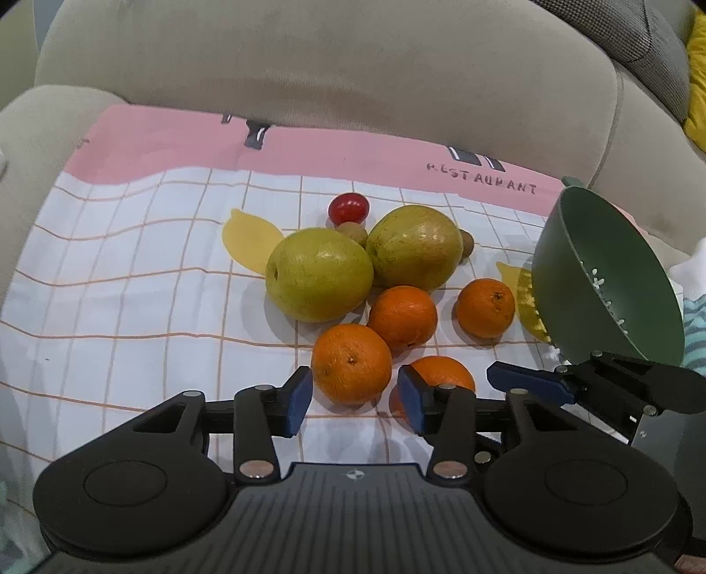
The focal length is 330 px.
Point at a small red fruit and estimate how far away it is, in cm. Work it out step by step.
Location: (351, 206)
Edges: (328, 210), (369, 206)
Size in the image = sqrt((369 - 328)^2 + (210 - 206)^2) = 41 px
Real size ≈ 3.3 cm
Depth = focal length * real size / size in the image = 330 * 3.3 / 41 = 26.6 cm
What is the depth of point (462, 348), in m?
0.228
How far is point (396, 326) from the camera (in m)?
0.193
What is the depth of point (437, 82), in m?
0.354
